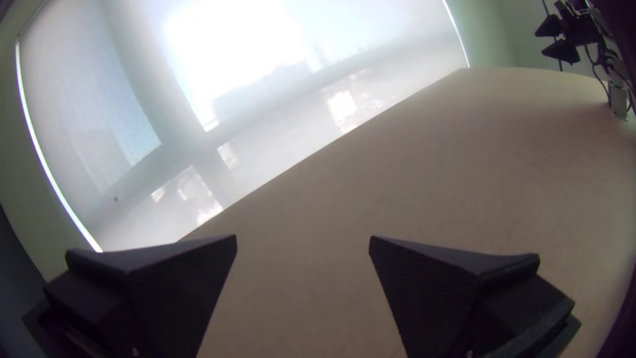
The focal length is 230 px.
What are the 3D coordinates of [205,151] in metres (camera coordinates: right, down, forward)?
(-0.284, -0.094, 0.623)

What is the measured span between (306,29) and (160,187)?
67.0cm

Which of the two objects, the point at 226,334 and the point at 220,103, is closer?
the point at 226,334

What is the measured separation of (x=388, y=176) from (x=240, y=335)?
0.881 feet

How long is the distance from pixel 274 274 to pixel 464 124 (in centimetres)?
37.4

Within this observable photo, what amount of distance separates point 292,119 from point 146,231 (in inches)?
23.84

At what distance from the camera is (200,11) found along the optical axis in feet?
1.57

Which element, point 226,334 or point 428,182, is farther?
point 428,182

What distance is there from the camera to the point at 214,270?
0.08 metres

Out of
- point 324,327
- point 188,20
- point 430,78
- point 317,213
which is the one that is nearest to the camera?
point 324,327

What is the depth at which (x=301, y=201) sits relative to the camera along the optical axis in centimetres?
34.8

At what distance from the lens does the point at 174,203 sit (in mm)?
631

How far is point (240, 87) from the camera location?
0.60 m

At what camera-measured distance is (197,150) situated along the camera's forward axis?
61.4 centimetres

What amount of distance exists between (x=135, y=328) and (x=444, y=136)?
40.2 centimetres

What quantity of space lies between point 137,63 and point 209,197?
47.9 centimetres

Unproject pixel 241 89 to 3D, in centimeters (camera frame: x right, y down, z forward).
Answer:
(-17.5, -27.1, 60.7)

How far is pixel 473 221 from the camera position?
0.17m

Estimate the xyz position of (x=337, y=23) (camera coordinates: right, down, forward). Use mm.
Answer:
(119, -538, 627)

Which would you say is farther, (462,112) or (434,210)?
(462,112)

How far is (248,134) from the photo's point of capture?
25.65 inches

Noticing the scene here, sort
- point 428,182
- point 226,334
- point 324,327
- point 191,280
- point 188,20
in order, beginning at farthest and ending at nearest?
1. point 188,20
2. point 428,182
3. point 226,334
4. point 324,327
5. point 191,280

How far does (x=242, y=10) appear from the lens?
0.52 metres
